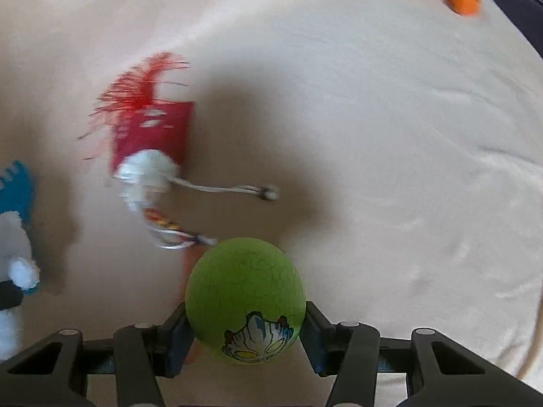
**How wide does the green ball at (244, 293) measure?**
around 4.1 cm

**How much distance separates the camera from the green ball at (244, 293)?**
around 10.4 cm

